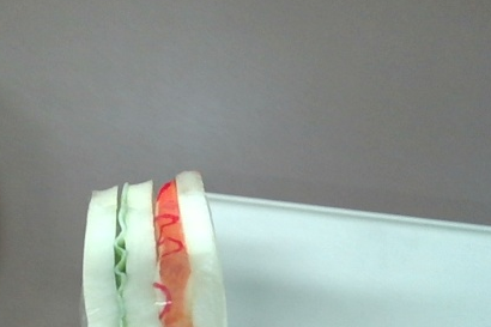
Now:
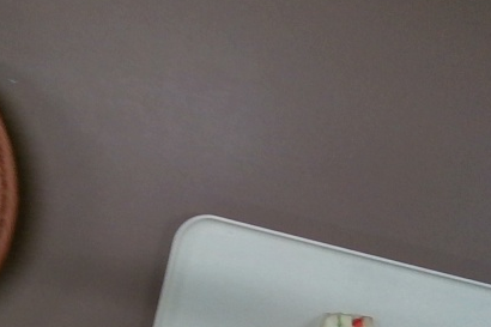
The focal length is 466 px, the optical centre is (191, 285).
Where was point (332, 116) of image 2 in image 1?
[312, 55]
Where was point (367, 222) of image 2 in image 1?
[370, 175]
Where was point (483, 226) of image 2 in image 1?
out of view
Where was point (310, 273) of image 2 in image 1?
[311, 245]
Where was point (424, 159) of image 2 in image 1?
[430, 91]
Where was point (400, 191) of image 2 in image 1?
[406, 132]
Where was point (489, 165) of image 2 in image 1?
out of view
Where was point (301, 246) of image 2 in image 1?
[295, 214]
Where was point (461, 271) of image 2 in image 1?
out of view
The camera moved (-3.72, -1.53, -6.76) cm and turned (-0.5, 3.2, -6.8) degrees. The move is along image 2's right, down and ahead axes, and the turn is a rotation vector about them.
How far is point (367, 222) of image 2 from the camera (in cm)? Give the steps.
In image 1: (370, 175)
Lens distortion: small
Without the rotation = (370, 175) rotated by (0.5, -3.2, 6.8) degrees = (353, 193)
Parallax in y = 193 − 222 = -29 px
Pixels from centre = 193 − 285 = -92 px
Depth = (focal length × move down − pixels from centre × move ahead) / parallax = (466 × (-1.53) − (-92) × (-6.76)) / (-29) = (-712.98 − 621.92) / (-29) = -1334.9 / (-29) = 46.0 cm
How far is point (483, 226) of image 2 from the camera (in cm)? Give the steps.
In image 1: out of view, so can't triangulate
Depth by eye ≈ 45.8 cm
